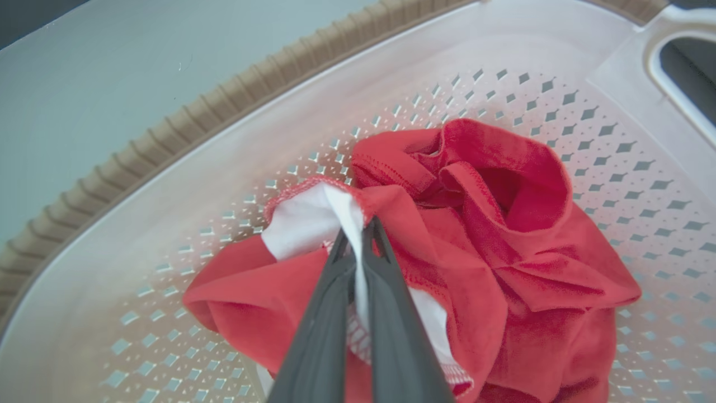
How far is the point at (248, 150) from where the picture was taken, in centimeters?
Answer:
12.2 centimeters.
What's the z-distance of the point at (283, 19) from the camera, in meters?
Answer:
0.274 meters.
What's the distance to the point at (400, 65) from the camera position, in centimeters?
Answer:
13.3 centimeters.
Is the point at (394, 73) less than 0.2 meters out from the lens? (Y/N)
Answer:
Y.
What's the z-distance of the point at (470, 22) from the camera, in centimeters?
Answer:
13.0 centimeters.
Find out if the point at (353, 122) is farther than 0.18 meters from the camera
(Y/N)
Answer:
N.
